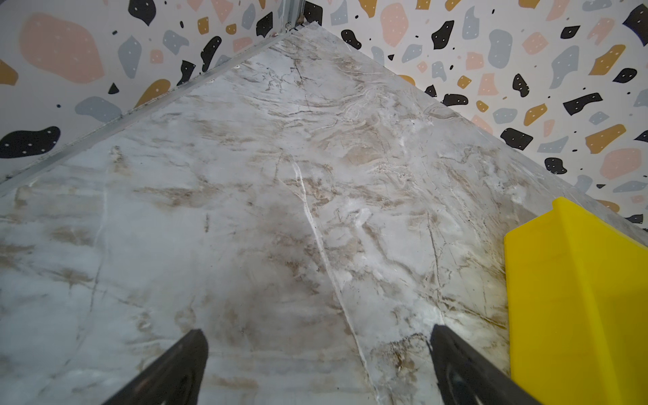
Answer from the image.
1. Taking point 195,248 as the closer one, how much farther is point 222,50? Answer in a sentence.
With point 195,248 set to zero depth, point 222,50 sits at 184 millimeters.
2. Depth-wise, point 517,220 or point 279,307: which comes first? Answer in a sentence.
In the comparison between point 517,220 and point 279,307, the closer to the camera is point 279,307.
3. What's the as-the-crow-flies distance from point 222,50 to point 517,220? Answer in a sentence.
The distance from point 222,50 to point 517,220 is 518 millimeters.
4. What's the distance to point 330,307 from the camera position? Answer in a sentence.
From the lens, point 330,307 is about 194 millimeters away.
